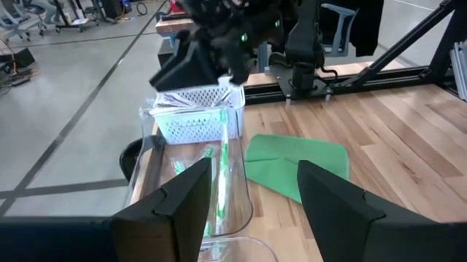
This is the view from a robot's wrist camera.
1. What direction, left or right, puts the gripper in line with the white perforated basket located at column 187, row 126?
left
2. In gripper-forward terms, how far away is the white perforated basket from the tips, in metres? Roughly is fine.
0.37
